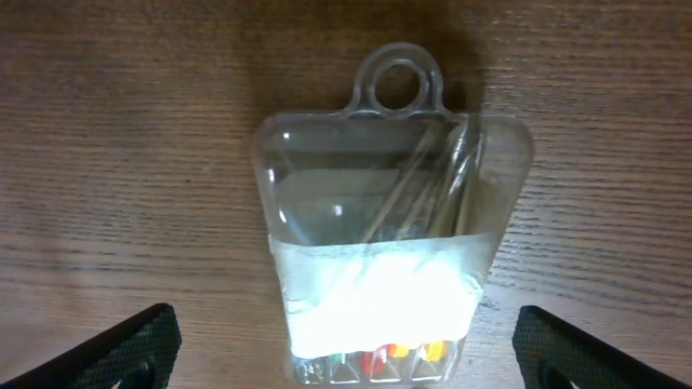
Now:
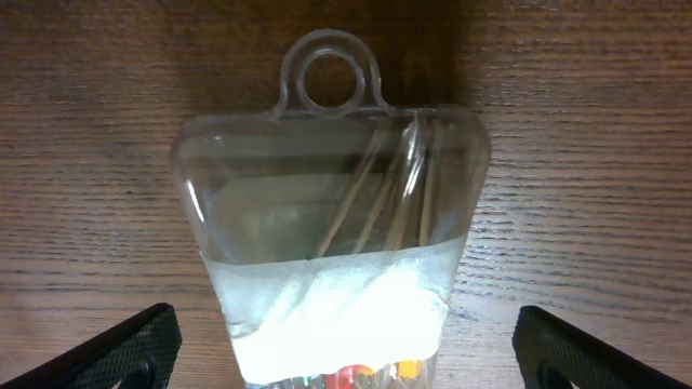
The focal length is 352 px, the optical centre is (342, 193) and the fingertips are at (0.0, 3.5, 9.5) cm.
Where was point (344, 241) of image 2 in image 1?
[388, 230]
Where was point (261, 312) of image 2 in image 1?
[321, 290]
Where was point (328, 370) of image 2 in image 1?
[368, 347]
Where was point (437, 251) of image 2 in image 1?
[481, 240]
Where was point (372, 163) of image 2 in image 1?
[420, 160]
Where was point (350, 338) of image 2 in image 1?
[393, 317]
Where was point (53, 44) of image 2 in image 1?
[135, 45]
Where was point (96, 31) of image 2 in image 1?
[177, 34]
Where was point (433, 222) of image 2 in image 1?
[470, 214]
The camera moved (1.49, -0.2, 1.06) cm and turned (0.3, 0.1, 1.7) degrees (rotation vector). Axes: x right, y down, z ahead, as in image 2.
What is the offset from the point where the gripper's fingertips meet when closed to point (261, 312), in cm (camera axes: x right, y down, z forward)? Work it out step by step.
In image 1: (321, 290)
Lens distortion: small
Without the rotation = (321, 290) rotated by (-0.3, -0.1, -1.7) degrees = (323, 293)
Disparity in x = 323 - 261 = 62 px
Pixels from centre = 323 - 342 = -19 px
Depth = (focal length · move right - pixels from centre · move ahead) / disparity = (352 · 1.49 - (-19) · 1.06) / 62 = (524.48 - (-20.14)) / 62 = 544.62 / 62 = 8.8 cm
Right of the camera = (x - centre x) · depth / focal length = (261 - 342) · 8.8 / 352 = -2.0 cm
Down from the camera = (y - centre y) · depth / focal length = (312 - 193) · 8.8 / 352 = 3.0 cm
From the fingertips = (right, down, depth) - fingertips = (-2.0, 3.0, 8.8) - (0.0, 3.5, 9.5) = (-2.0, -0.5, -0.7) cm
Between the fingers? maybe
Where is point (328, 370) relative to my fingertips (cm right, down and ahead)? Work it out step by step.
In image 1: (368, 347)
Lens distortion: small
Without the rotation = (368, 347) rotated by (-0.3, -0.1, -1.7) degrees = (372, 348)
Disparity in x = 372 - 328 = 44 px
Pixels from centre = 372 - 342 = 30 px
Depth = (focal length · move right - pixels from centre · move ahead) / disparity = (352 · 1.49 - 30 · 1.06) / 44 = (524.48 - 31.8) / 44 = 492.68 / 44 = 11.2 cm
Right of the camera = (x - centre x) · depth / focal length = (328 - 342) · 11.2 / 352 = -0.4 cm
Down from the camera = (y - centre y) · depth / focal length = (370 - 193) · 11.2 / 352 = 5.6 cm
From the fingertips = (right, down, depth) - fingertips = (-0.4, 5.6, 11.2) - (0.0, 3.5, 9.5) = (-0.4, 2.1, 1.7) cm
Between the fingers? no
